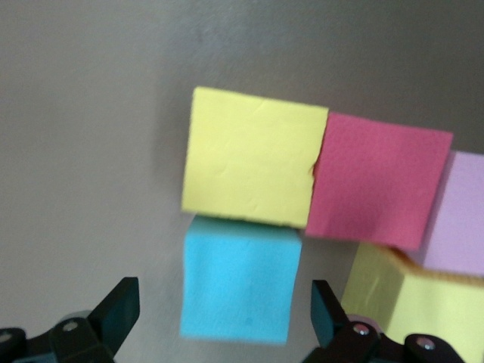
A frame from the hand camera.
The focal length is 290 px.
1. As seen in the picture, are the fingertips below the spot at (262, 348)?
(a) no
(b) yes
(a) no
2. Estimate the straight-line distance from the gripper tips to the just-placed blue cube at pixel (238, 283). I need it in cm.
2.2 cm
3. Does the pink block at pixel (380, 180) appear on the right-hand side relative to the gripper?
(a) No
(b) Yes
(b) Yes
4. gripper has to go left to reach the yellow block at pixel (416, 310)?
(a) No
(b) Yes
(a) No
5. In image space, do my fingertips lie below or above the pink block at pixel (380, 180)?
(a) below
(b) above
(a) below
